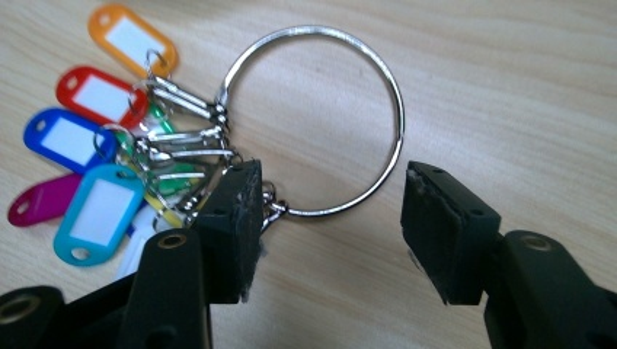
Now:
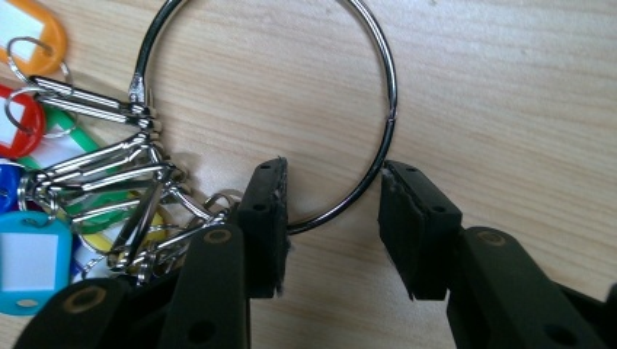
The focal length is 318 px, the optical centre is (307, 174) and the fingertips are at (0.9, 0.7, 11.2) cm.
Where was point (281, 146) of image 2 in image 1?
[315, 156]
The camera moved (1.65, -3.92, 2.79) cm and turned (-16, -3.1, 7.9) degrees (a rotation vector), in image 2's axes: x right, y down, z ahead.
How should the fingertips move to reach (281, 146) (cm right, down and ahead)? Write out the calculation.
Match in image 1: (315, 156)
Lens distortion: small
With the camera's turn undone = (315, 156) rotated by (16, 3.1, -7.9) degrees = (324, 61)
Disparity in y = 61 - 146 = -85 px
Pixels from centre = 61 - 174 = -113 px
Depth = (focal length * move down - pixels from centre * move ahead) / disparity = (318 * (-3.92) - (-113) * 2.79) / (-85) = (-1246.56 - (-315.27)) / (-85) = -931.29 / (-85) = 11.0 cm
Right of the camera = (x - centre x) * depth / focal length = (281 - 307) * 11.0 / 318 = -0.9 cm
Down from the camera = (y - centre y) * depth / focal length = (146 - 174) * 11.0 / 318 = -1.0 cm
Offset = (right, down, depth) - fingertips = (-0.9, -1.0, 11.0) - (0.9, 0.7, 11.2) = (-1.8, -1.7, -0.2) cm
Between the fingers? maybe
